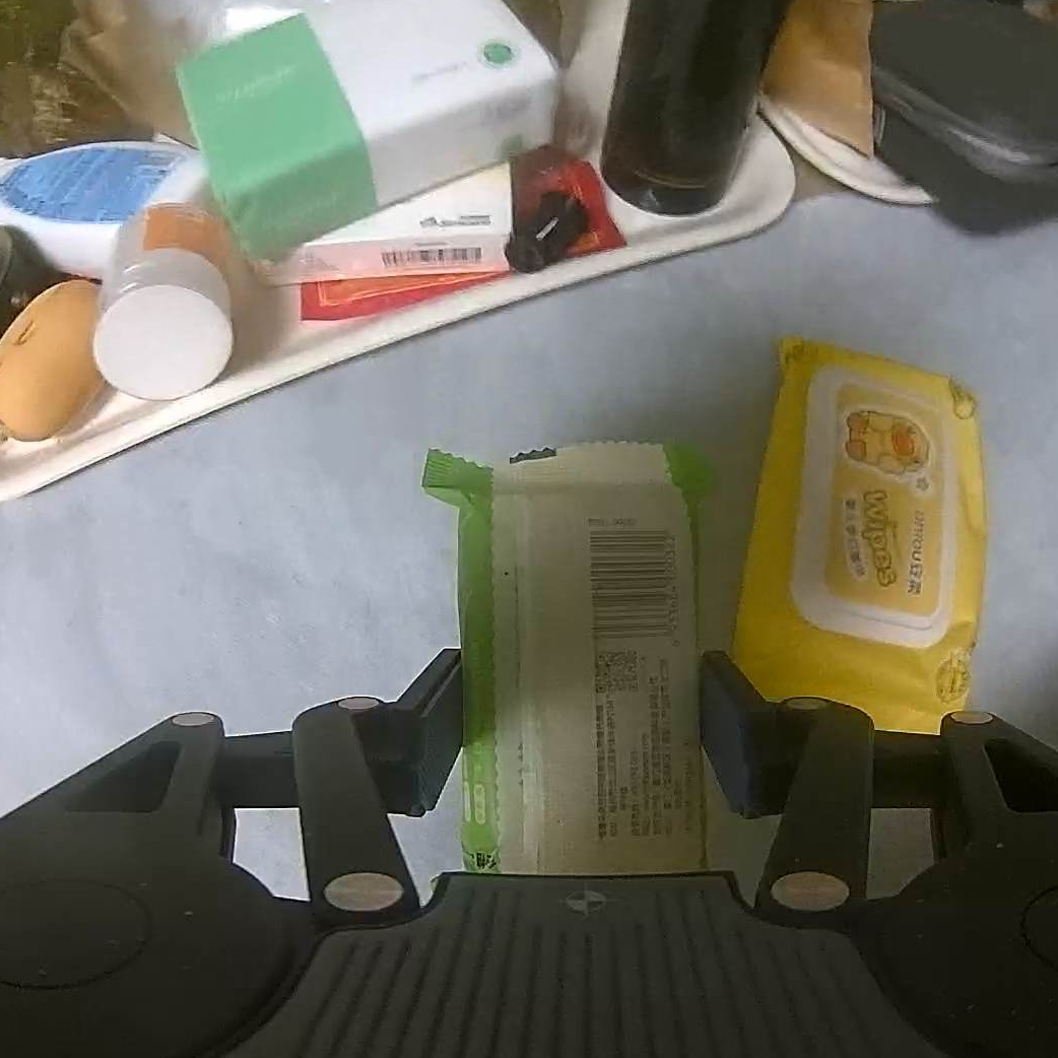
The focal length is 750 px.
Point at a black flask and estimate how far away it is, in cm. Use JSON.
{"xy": [708, 9], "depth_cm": 23.6}
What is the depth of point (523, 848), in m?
0.127
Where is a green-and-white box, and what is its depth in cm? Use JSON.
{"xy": [347, 113], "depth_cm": 22.7}
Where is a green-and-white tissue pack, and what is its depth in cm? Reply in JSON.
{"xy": [592, 618], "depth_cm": 14.2}
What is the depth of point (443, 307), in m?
0.284
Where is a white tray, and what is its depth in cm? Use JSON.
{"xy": [357, 333], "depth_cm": 27.5}
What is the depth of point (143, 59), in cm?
24.9
